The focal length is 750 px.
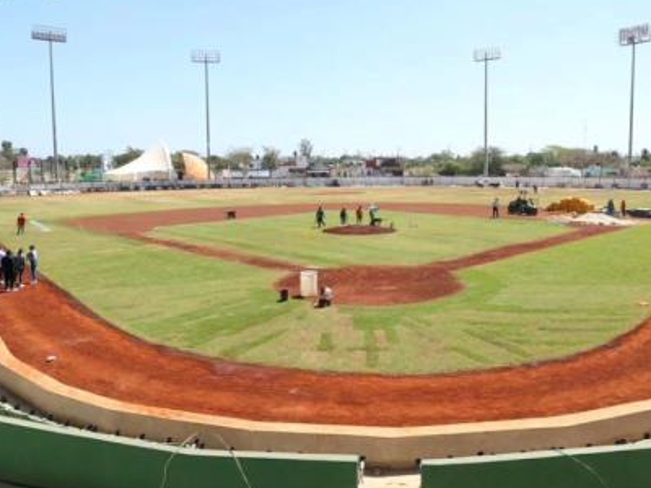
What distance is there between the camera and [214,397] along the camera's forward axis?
55.7ft

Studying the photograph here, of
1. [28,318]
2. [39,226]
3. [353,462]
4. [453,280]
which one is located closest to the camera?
[353,462]

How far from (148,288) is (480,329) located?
13.4m

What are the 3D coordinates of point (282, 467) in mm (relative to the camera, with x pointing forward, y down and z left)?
(11022, 3321, 639)

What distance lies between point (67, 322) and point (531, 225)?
3434 centimetres

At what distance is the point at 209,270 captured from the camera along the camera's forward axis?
107ft

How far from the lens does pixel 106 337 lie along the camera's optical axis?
22.2 m

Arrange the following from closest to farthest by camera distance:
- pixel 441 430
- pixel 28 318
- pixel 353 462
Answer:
pixel 353 462 < pixel 441 430 < pixel 28 318

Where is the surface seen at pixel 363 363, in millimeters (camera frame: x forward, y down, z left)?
(19308, 3106, -993)

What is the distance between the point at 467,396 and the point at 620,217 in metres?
42.7

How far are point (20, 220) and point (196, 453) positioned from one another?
3847 cm

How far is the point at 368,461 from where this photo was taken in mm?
13554

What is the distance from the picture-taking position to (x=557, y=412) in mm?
15656

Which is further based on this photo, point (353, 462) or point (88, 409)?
point (88, 409)

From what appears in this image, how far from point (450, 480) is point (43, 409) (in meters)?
10.4

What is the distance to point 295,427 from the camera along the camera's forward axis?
14.0 metres

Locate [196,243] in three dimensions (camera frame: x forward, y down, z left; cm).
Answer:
(4210, -3, 720)

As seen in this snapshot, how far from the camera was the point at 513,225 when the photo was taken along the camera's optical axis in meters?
50.1

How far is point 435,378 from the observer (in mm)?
18042

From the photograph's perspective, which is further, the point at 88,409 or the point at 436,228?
the point at 436,228

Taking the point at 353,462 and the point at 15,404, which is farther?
the point at 15,404

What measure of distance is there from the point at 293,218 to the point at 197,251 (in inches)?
699

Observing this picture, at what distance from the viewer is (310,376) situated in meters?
18.4
